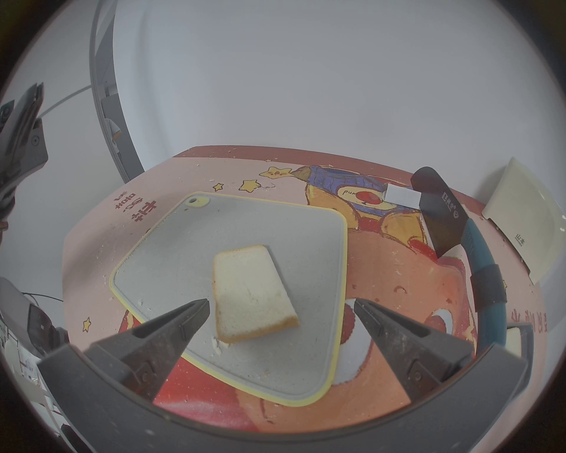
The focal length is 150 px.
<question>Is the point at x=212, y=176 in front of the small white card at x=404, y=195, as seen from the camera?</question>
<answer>No.</answer>
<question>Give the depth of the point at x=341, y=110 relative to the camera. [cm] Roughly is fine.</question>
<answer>29 cm.</answer>
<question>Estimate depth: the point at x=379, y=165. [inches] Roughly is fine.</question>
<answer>13 in.</answer>
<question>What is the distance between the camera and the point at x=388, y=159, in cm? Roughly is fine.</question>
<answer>31 cm.</answer>
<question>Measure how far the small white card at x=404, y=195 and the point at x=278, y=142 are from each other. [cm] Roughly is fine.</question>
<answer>36 cm.</answer>
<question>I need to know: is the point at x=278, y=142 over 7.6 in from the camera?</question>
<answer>Yes.</answer>
